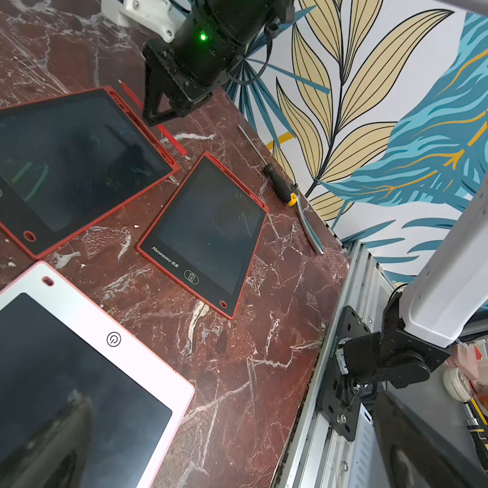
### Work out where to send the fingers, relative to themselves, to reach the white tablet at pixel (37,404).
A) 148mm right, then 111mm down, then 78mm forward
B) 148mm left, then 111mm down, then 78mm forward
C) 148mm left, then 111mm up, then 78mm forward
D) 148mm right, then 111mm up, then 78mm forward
B

